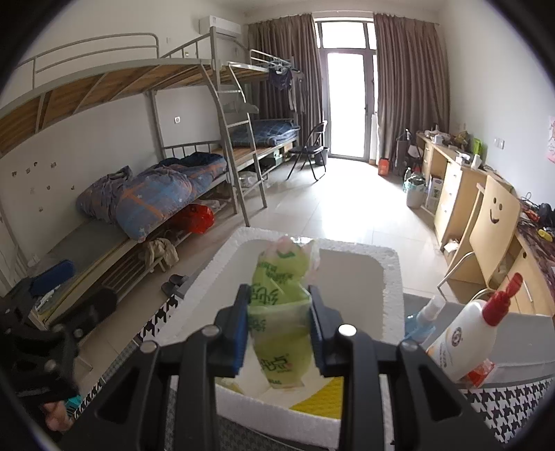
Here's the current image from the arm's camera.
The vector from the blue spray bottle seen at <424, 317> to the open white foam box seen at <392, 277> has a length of 84 mm.
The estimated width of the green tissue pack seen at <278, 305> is 29 mm.
